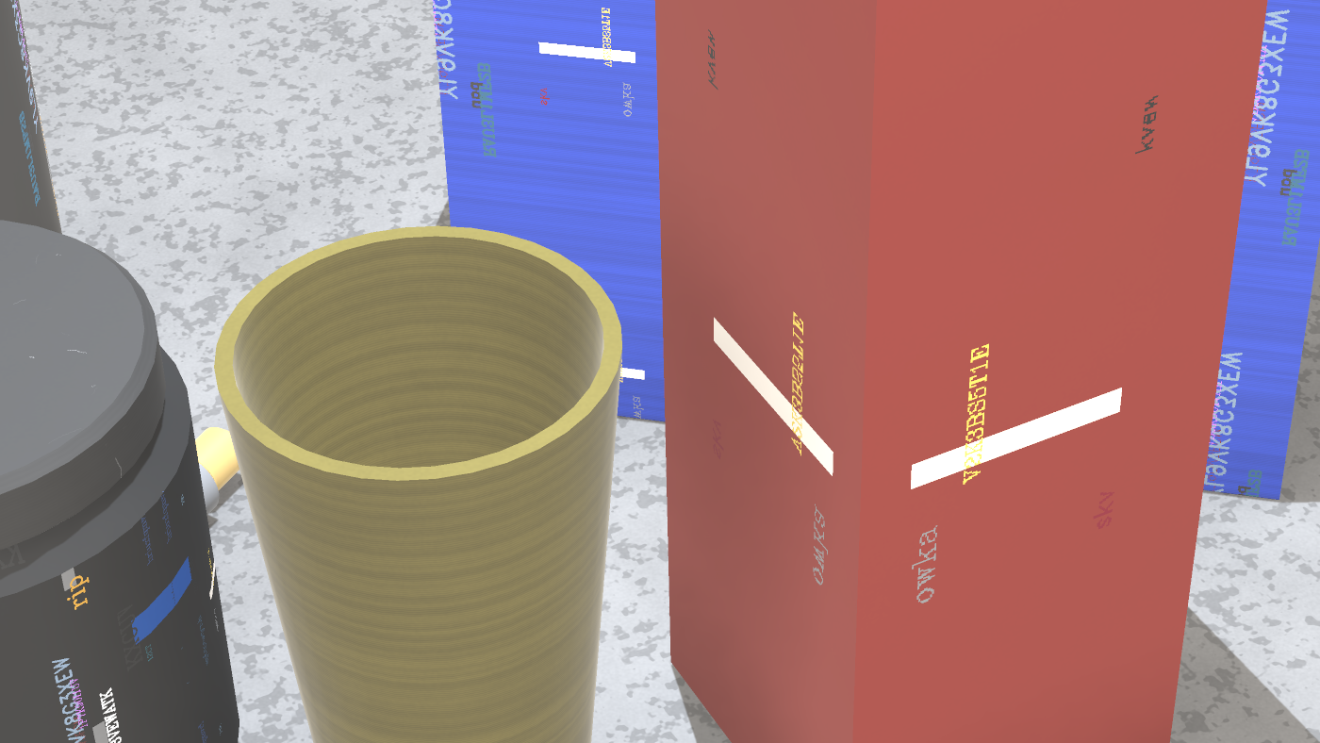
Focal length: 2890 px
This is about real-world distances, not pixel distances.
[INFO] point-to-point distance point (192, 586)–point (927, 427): 5.4 inches
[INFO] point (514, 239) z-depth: 19.5 inches
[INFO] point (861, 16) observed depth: 16.2 inches
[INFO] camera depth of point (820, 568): 19.2 inches
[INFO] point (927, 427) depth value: 18.2 inches
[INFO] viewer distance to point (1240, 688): 22.2 inches
